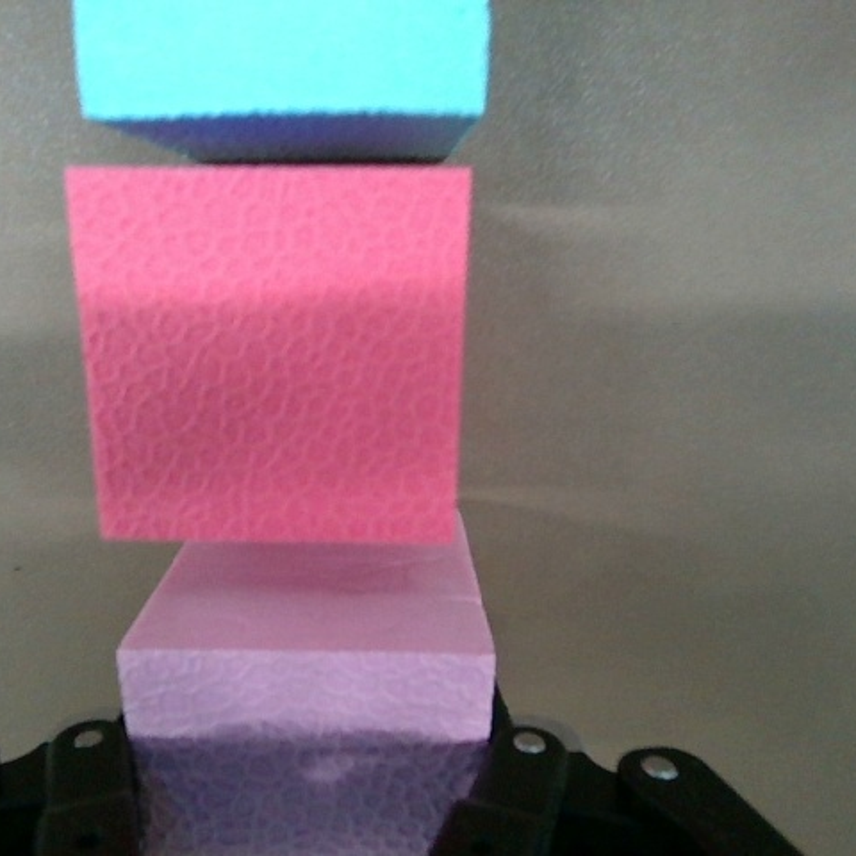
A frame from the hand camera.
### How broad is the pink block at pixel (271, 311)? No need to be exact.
6cm

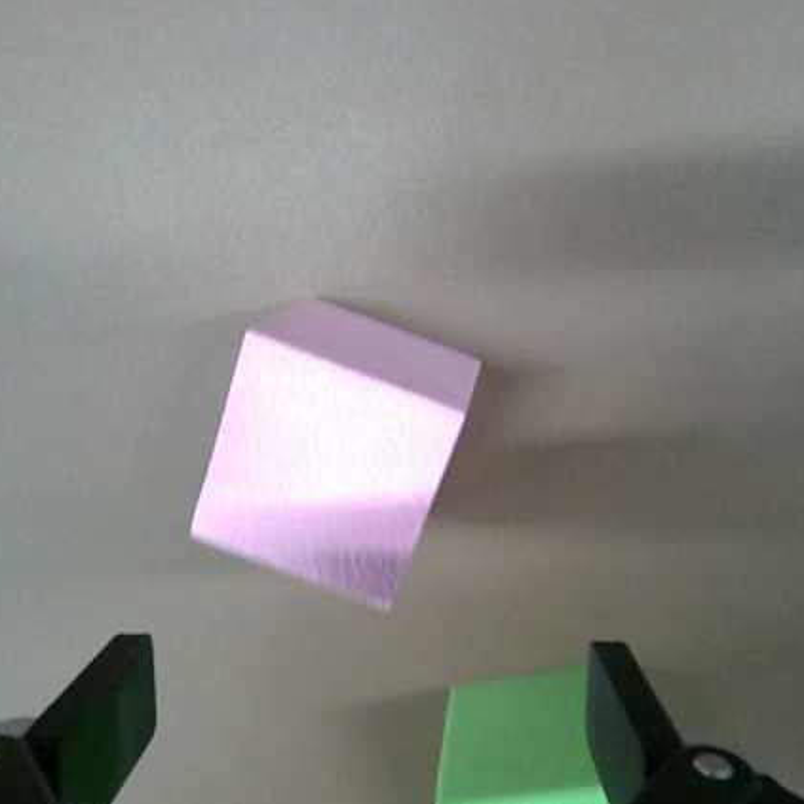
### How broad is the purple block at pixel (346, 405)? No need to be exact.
6cm

